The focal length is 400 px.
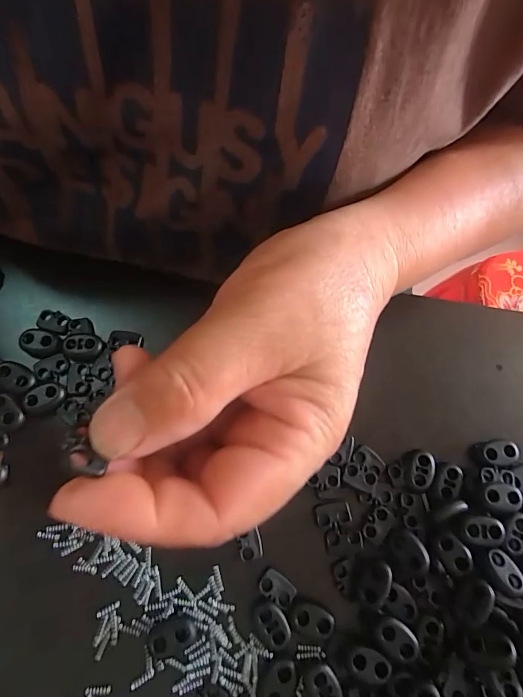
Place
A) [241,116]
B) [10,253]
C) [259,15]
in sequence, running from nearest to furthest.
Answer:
[259,15] → [241,116] → [10,253]

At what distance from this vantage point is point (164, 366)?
0.108 meters

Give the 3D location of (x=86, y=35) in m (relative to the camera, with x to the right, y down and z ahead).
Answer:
(-0.063, -0.114, 0.144)

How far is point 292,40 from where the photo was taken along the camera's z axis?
0.441 ft

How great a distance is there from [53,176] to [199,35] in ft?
0.329

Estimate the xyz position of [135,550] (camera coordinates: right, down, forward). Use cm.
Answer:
(-6.3, 10.0, 19.8)

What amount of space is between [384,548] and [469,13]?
0.225 metres

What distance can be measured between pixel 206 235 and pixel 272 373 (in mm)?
111

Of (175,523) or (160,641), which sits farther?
(160,641)

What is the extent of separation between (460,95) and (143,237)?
6.26 inches

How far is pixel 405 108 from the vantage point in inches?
6.00

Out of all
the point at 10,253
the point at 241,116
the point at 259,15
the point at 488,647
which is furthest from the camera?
the point at 10,253

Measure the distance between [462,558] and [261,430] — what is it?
14.5 centimetres

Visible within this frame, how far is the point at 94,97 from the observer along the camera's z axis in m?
0.161

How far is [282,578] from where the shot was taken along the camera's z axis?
0.643ft

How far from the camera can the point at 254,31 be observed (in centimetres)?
13.8

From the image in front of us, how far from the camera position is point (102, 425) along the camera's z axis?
0.113m

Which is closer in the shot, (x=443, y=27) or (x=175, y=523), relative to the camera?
(x=175, y=523)

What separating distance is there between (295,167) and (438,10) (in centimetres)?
6.6

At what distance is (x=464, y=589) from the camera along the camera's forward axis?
7.36 inches

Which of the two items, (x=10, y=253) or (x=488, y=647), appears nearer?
(x=488, y=647)

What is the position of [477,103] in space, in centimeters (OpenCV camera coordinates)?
(9.3, -10.6, 17.2)

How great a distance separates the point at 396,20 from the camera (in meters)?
0.132
